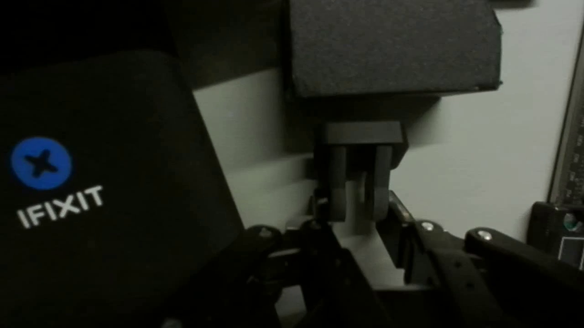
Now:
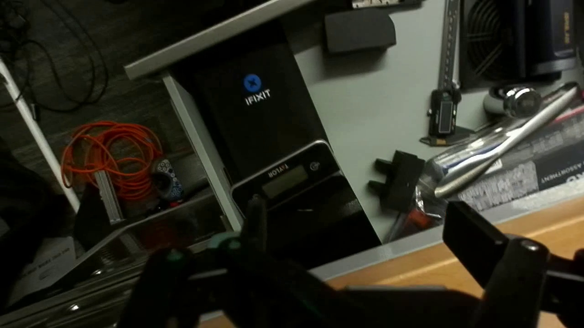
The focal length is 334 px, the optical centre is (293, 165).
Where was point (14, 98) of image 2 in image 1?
out of view
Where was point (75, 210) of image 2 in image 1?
out of view
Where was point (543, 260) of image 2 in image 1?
on the gripper
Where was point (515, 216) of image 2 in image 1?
out of view
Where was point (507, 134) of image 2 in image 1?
out of view
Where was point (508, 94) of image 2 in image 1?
out of view
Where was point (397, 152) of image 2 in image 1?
out of view
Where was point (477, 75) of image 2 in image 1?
out of view
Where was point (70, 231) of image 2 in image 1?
out of view
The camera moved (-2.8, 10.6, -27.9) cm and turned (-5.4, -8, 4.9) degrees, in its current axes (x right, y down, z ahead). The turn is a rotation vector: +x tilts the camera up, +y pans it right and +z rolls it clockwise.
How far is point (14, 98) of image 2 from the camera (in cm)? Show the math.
In image 1: out of view, so can't triangulate
Depth by eye: about 129.5 cm
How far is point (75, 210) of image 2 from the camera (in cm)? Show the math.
In image 1: out of view, so can't triangulate
Depth by eye: about 139.5 cm
